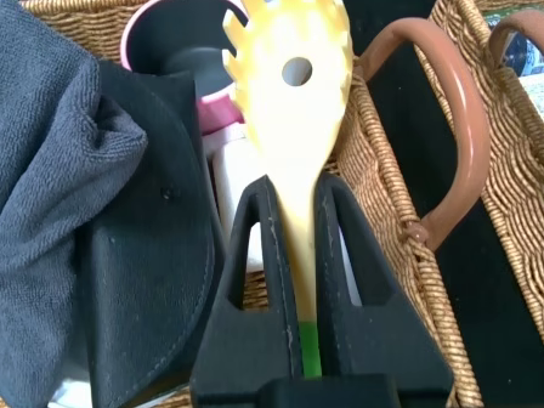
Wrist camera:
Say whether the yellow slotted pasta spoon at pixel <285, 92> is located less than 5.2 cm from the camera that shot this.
No
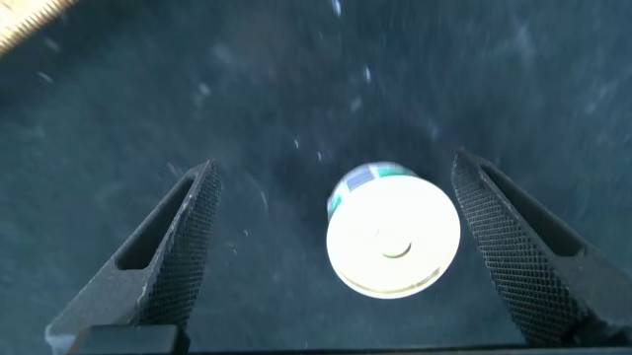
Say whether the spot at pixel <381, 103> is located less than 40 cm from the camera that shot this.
Yes
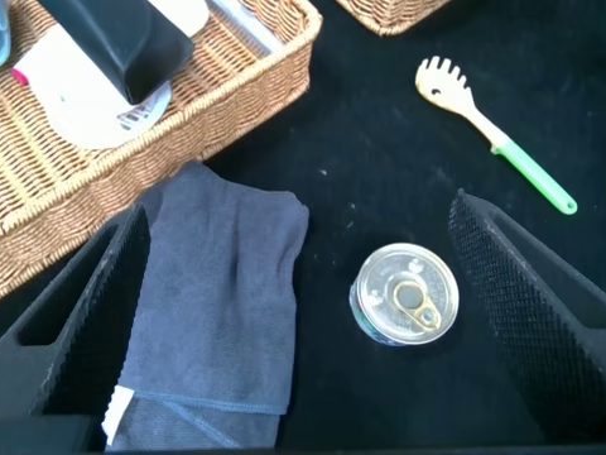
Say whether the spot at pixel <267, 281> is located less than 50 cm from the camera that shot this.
Yes
